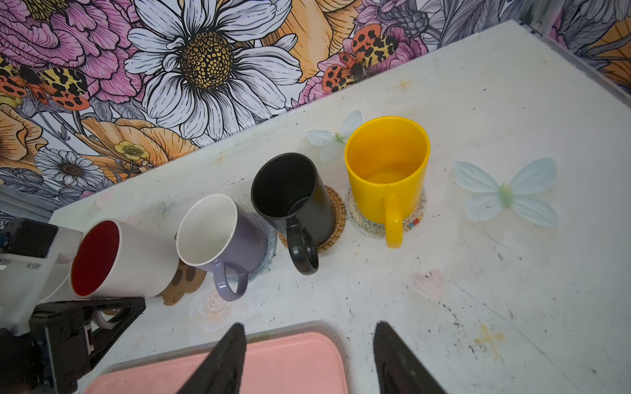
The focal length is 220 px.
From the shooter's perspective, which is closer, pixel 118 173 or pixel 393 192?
pixel 393 192

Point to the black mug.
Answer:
(290, 193)

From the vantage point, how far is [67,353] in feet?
0.620

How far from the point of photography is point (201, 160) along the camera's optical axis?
0.483m

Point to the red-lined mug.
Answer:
(116, 259)

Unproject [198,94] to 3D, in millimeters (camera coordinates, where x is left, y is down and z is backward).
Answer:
(218, -210, -434)

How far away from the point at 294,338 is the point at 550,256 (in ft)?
0.932

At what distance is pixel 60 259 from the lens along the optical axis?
0.213 m

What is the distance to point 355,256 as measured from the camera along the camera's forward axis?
289 mm

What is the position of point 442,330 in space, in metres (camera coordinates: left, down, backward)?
(-0.138, 0.118, -0.229)

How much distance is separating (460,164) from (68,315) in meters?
0.452

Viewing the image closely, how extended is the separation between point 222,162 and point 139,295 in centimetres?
26.3

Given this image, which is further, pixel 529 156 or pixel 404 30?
pixel 404 30

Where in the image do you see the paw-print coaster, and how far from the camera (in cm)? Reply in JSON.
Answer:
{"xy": [183, 283], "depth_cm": 35.1}

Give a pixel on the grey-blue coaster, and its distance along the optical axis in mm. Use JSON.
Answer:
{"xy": [269, 252], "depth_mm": 326}

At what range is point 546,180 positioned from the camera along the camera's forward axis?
258mm

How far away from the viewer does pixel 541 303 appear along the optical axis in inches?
8.41

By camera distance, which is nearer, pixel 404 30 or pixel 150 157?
pixel 404 30

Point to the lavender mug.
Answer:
[222, 239]

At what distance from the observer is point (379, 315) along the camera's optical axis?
0.826ft

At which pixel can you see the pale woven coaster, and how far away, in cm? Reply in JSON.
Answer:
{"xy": [414, 218], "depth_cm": 28.1}

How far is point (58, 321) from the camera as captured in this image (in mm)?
186

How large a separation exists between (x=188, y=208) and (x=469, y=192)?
0.464 m
